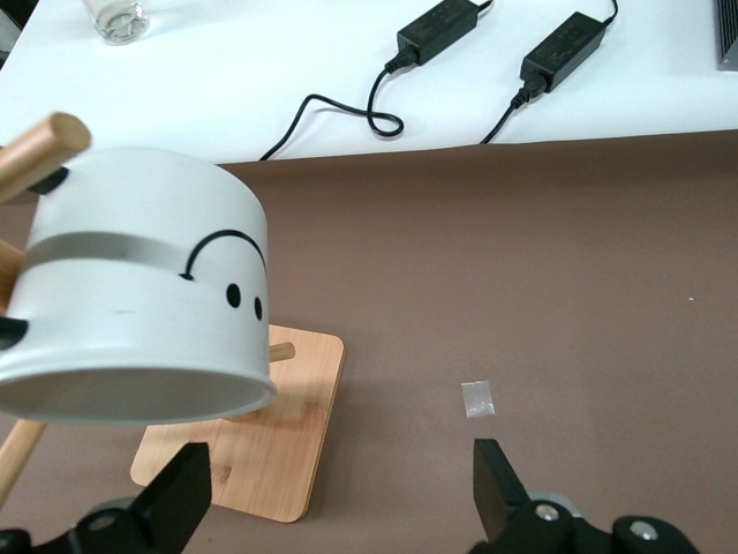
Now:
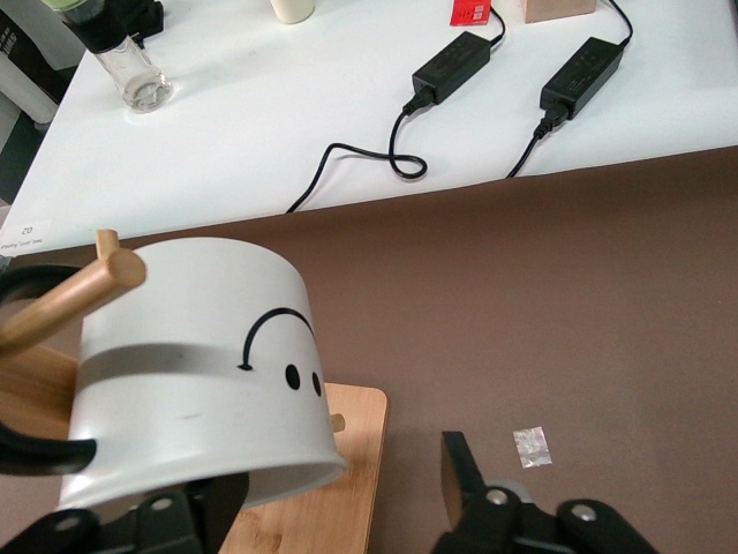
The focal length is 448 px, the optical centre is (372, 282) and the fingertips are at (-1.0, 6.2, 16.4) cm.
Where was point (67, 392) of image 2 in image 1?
[10, 280]
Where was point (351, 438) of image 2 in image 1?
[305, 380]
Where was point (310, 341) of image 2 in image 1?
[260, 268]
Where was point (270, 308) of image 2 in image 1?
[222, 228]
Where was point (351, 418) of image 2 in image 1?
[307, 362]
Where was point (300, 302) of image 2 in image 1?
[255, 230]
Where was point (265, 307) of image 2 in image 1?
[217, 226]
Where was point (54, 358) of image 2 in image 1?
[5, 250]
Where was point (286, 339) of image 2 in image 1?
[233, 260]
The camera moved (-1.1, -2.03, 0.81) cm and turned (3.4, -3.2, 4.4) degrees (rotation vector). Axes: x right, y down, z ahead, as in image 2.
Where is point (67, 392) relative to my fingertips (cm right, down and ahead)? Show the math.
In image 1: (10, 280)
Lens distortion: small
Without the rotation = (10, 280) rotated by (-3.4, 3.2, -4.4) degrees = (50, 332)
Shift in y = 332 - 392 = -60 px
Pixels from centre = 332 - 282 = 50 px
Depth = (focal length · move down - pixels from centre · move ahead) / shift = (448 · (-2.03) - 50 · 0.81) / (-60) = (-909.44 - 40.5) / (-60) = -949.94 / (-60) = 15.8 cm
Right of the camera ≈ -10.9 cm
Down from the camera ≈ 4.0 cm
From the fingertips = (right, down, depth) - fingertips = (-10.9, 4.0, 15.8) - (-1.0, 6.2, 16.4) = (-9.9, -2.2, -0.6) cm
Is that point where the fingertips would close? no
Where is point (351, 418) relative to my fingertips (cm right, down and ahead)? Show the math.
In image 1: (307, 362)
Lens distortion: small
Without the rotation = (307, 362) rotated by (-3.4, 3.2, -4.4) degrees = (339, 393)
Shift in y = 393 - 418 = -25 px
Pixels from centre = 393 - 282 = 111 px
Depth = (focal length · move down - pixels from centre · move ahead) / shift = (448 · (-2.03) - 111 · 0.81) / (-25) = (-909.44 - 89.91) / (-25) = -999.35 / (-25) = 40.0 cm
Right of the camera = (x - centre x) · depth / focal length = (351 - 372) · 40.0 / 448 = -1.9 cm
Down from the camera = (y - centre y) · depth / focal length = (418 - 282) · 40.0 / 448 = 12.1 cm
From the fingertips = (right, down, depth) - fingertips = (-1.9, 12.1, 40.0) - (-1.0, 6.2, 16.4) = (-0.9, 5.9, 23.6) cm
Is that point where the fingertips would close? no
